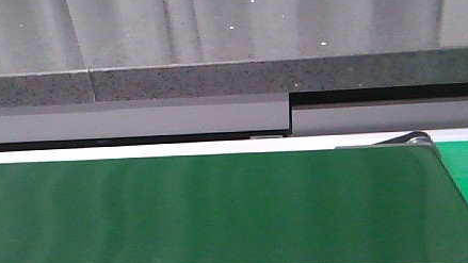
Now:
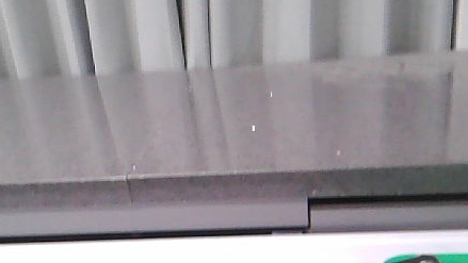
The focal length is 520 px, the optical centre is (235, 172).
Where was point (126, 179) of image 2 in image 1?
[88, 72]
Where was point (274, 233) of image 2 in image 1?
[253, 137]
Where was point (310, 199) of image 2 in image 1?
[292, 95]
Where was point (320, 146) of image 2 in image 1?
[303, 40]
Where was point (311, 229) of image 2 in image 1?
[293, 133]
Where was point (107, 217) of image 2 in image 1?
[70, 119]
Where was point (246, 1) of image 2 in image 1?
out of view
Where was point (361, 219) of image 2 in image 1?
[347, 118]
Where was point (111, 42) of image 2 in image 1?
out of view
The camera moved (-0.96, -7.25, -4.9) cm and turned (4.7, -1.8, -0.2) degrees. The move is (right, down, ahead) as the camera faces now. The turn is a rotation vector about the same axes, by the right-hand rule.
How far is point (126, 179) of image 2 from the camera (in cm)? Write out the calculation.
In image 1: (88, 72)
Lens distortion: small
Corrected for the turn = (88, 72) rotated by (-4.7, 1.8, 0.2) degrees = (107, 116)
Shift in y = 116 - 179 = -63 px
Pixels from centre = 116 - 172 = -56 px
Depth = (focal length × move down - pixels from centre × move ahead) / shift = (520 × (-7.25) - (-56) × (-4.9)) / (-63) = (-3770 - 274.4) / (-63) = -4044.4 / (-63) = 64.2 cm
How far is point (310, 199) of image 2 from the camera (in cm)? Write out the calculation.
In image 1: (292, 95)
Lens distortion: small
Corrected for the turn = (292, 95) rotated by (-4.7, 1.8, 0.2) degrees = (308, 138)
Shift in y = 138 - 199 = -61 px
Pixels from centre = 138 - 172 = -34 px
Depth = (focal length × move down - pixels from centre × move ahead) / shift = (520 × (-7.25) - (-34) × (-4.9)) / (-61) = (-3770 - 166.6) / (-61) = -3936.6 / (-61) = 64.5 cm
